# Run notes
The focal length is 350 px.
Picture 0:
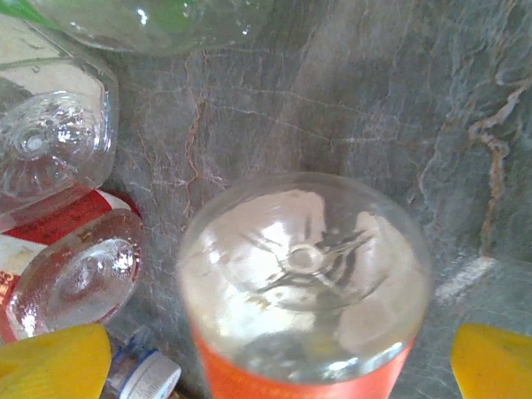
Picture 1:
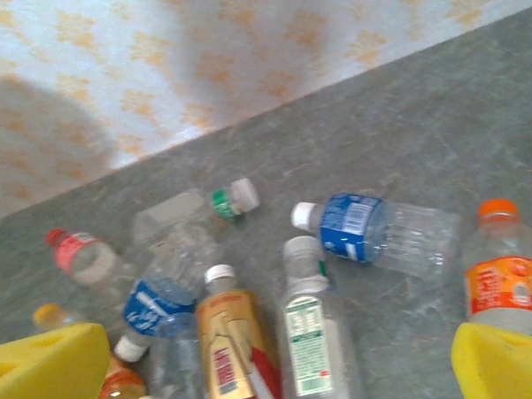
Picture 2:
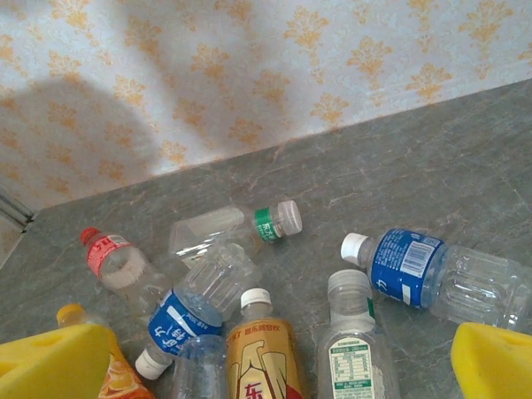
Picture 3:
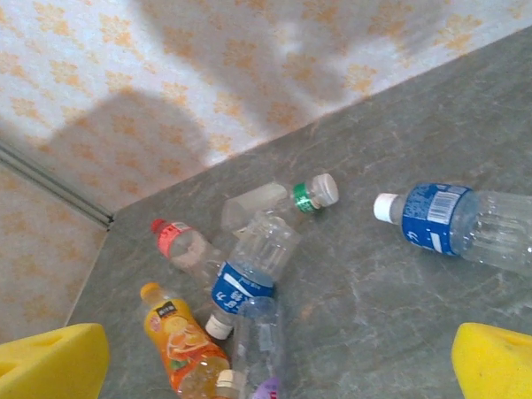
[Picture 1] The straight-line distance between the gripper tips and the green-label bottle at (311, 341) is 19.7cm.
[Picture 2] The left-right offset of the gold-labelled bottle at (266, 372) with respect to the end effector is 1.0cm left.
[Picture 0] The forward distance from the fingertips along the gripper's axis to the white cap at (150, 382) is 5.7cm.
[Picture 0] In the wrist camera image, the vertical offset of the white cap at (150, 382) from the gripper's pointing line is 9.3cm down.
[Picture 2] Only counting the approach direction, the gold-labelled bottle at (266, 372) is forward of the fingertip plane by 11.9cm.
